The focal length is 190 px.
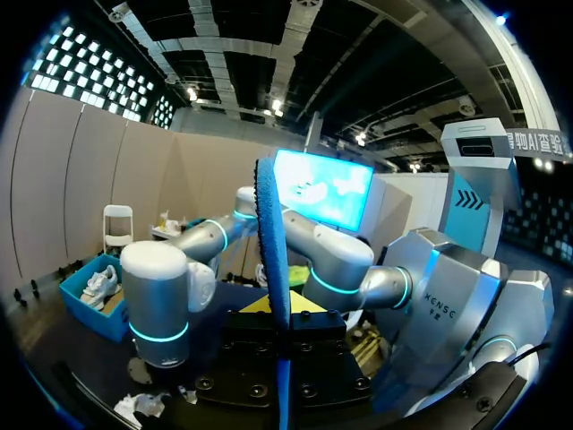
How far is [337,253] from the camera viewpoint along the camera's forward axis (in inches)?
14.13

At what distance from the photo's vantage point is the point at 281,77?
426.4cm

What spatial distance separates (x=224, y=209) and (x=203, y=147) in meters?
0.912

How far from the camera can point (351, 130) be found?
6.489 meters

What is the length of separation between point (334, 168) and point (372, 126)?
17.784 ft

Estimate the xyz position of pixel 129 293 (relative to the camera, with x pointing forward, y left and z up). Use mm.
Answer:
(157, 187, -89)

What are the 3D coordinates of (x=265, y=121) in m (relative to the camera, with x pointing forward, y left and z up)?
(6.720, 0.765, 3.854)

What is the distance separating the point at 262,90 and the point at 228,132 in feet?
7.445

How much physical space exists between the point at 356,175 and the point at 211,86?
21.120 ft

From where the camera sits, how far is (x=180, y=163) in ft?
7.632

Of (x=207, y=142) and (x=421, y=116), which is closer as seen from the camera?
(x=207, y=142)

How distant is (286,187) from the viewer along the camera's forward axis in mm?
2023

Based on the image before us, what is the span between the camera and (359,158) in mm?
6981

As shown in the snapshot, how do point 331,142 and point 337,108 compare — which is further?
point 331,142

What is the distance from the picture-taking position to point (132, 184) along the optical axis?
1.930 metres

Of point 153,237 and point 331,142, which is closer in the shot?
point 153,237

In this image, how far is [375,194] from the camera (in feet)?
7.701

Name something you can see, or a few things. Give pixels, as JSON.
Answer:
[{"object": "insole", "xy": [273, 260]}]
